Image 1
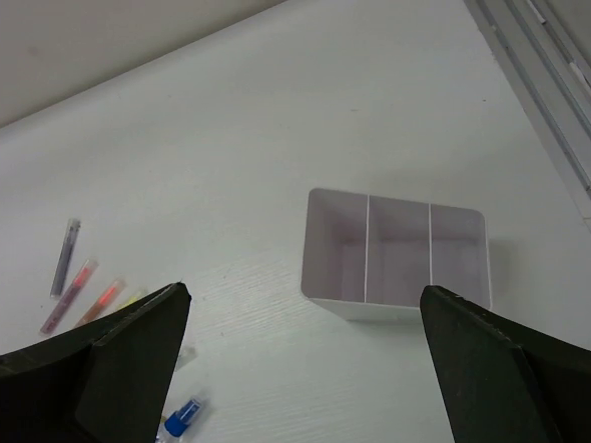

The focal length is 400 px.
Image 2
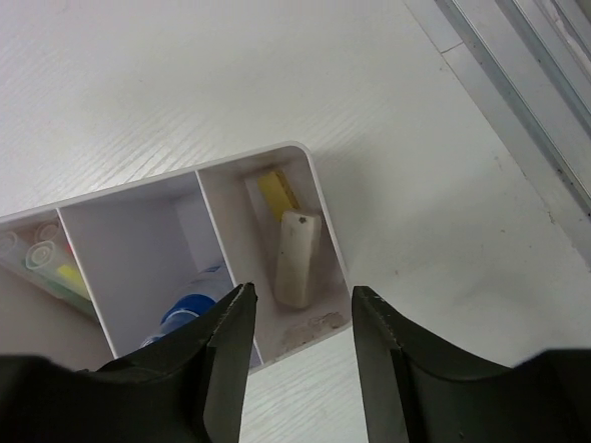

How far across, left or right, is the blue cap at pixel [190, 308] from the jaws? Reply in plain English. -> In the left-right direction, the blue cap at pixel [190, 308] is displaced from the claw by 0.045 meters to the left.
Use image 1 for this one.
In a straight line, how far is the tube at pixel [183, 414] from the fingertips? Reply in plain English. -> From the fingertips, the distance to the tube at pixel [183, 414] comes to 0.336 meters.
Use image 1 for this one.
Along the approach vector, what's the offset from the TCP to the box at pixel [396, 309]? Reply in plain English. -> The gripper's remaining advance to be level with the box at pixel [396, 309] is 0.080 meters.
